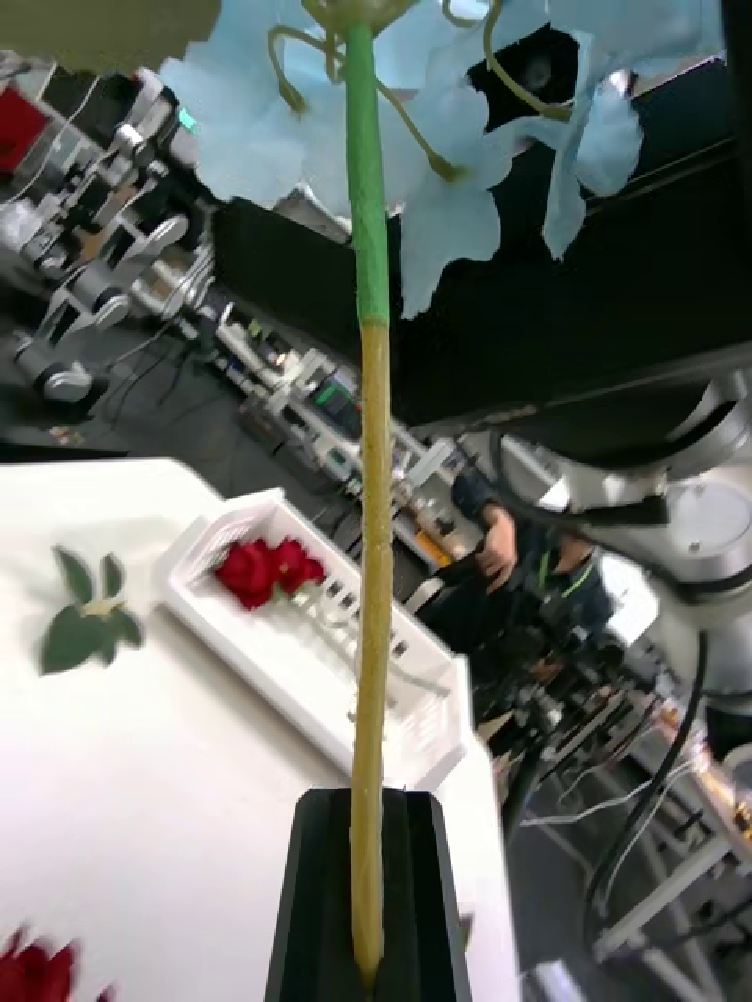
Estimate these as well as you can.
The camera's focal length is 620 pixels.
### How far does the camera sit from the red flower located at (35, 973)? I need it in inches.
approximately 9.9 inches

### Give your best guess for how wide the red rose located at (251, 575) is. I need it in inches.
approximately 2.9 inches

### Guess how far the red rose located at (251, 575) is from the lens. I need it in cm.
approximately 75.5 centimeters

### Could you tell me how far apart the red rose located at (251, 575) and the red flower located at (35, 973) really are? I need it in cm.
approximately 51.5 centimeters

